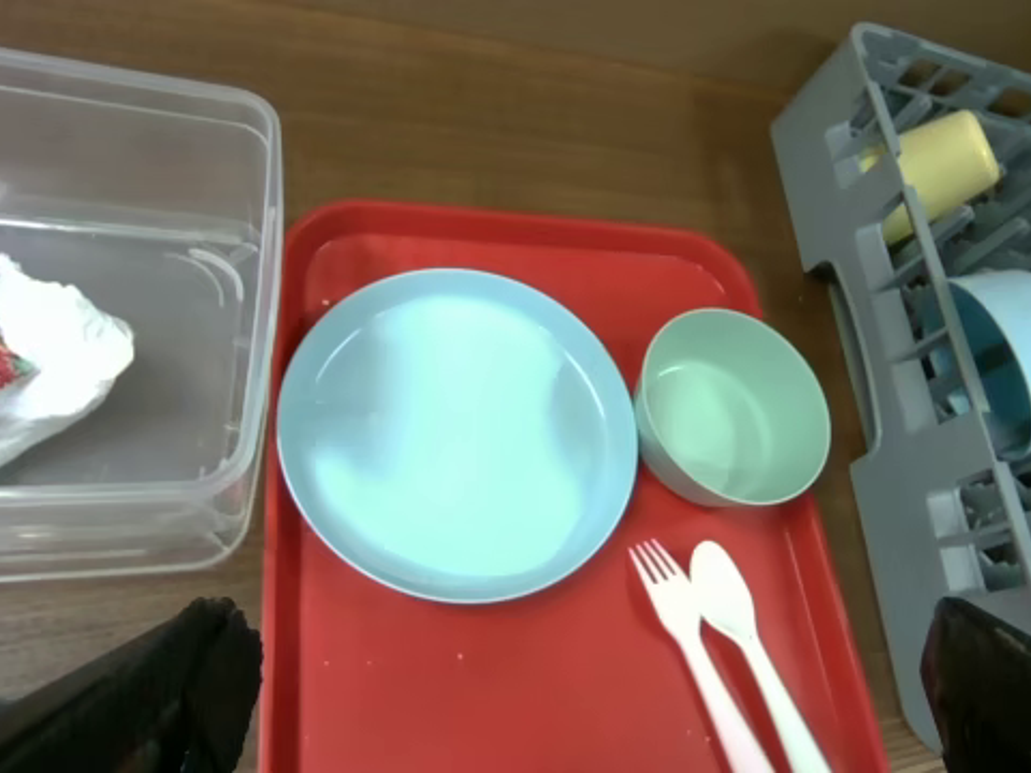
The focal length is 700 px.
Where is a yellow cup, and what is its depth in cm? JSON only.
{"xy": [950, 170], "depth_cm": 46.4}
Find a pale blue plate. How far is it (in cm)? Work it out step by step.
Position in the image: (458, 441)
Opposite edges: (278, 436), (634, 436)
Size in pixels = 634 − 278 = 356 px
Actual size ≈ 18.5 cm
Depth = focal length × actual size ÷ size in pixels = 700 × 18.5 ÷ 356 = 36.4 cm
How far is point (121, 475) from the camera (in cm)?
31.6
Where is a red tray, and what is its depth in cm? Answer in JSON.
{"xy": [535, 686], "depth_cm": 33.3}
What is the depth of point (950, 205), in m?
0.481
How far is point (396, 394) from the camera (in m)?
0.372
